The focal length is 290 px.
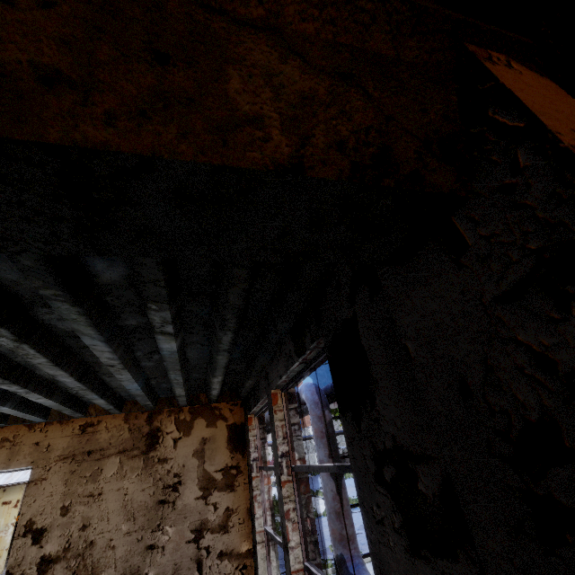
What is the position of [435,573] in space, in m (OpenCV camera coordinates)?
(0.53, 1.03, 1.03)

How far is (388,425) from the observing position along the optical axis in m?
1.29

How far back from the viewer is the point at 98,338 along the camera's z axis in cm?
227

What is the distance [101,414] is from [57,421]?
0.64m

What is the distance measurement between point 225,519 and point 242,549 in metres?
0.47

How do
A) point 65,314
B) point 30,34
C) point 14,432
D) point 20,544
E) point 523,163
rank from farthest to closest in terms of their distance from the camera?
point 14,432 > point 20,544 > point 65,314 > point 523,163 > point 30,34

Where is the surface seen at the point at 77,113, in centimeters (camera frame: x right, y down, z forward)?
(-31, -26, 43)

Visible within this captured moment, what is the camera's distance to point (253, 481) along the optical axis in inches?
179

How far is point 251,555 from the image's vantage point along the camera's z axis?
4418mm

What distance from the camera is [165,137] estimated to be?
460mm

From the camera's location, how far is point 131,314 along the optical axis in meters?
2.36

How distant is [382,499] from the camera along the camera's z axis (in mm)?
1331

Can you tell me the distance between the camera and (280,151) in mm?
517

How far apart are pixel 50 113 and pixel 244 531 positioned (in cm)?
584

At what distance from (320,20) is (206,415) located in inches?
224

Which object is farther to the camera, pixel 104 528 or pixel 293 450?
pixel 104 528

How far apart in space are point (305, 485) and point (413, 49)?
11.5 feet

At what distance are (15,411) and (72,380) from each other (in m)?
1.62

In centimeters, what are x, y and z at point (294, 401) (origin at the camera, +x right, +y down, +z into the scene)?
(8, 135, 341)

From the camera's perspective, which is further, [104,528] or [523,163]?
[104,528]

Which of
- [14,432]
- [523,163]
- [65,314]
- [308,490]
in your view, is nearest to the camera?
[523,163]

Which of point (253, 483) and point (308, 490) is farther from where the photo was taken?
point (253, 483)

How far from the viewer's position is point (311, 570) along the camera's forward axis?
247 cm
